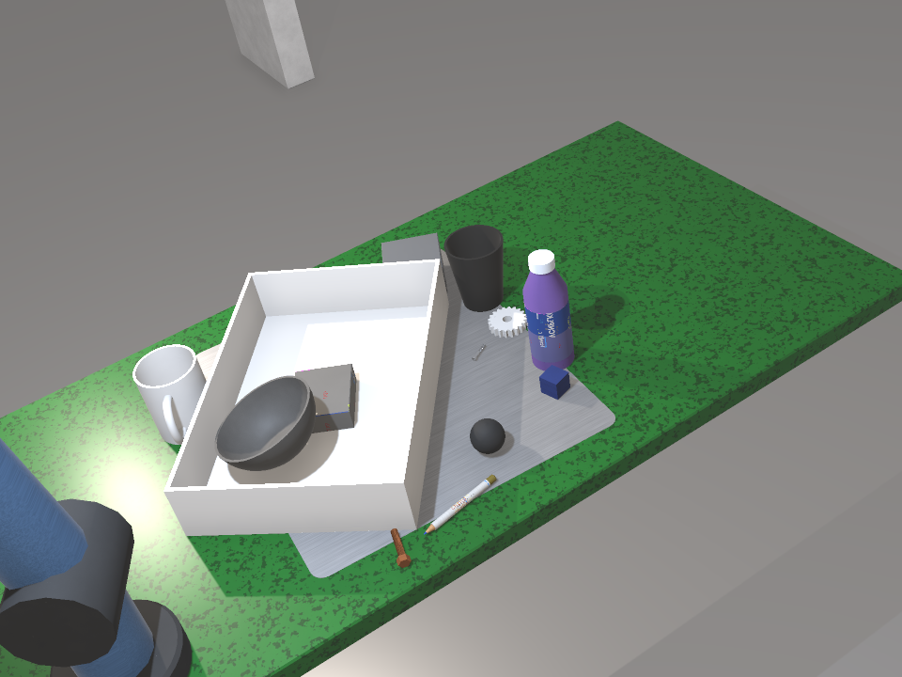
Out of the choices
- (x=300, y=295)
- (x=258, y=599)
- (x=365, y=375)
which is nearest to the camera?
(x=258, y=599)

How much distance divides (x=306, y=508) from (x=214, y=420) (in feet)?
0.664

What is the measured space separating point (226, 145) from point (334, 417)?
2379mm

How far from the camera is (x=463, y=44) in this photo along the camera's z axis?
369.2cm

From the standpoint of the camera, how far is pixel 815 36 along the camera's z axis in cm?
332.8

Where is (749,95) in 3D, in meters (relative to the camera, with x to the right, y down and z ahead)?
(0.903, -0.735, 3.108)

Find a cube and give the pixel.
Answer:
(554,382)

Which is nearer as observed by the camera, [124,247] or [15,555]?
[15,555]

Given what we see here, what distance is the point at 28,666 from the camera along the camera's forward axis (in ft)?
3.395

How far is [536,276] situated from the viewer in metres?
1.168

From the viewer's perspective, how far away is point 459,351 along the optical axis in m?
1.299

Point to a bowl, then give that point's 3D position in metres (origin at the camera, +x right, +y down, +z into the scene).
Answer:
(268,425), at (-0.215, 0.102, 1.208)

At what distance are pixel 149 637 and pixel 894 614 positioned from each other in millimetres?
1292

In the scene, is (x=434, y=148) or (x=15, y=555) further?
(x=434, y=148)

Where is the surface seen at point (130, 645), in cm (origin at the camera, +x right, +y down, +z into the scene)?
(-29.6, 28.3, 94.7)

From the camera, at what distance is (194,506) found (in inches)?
43.23

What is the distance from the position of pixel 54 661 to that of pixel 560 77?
2827 mm

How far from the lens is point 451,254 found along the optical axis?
1298mm

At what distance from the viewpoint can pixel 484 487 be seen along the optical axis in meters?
1.112
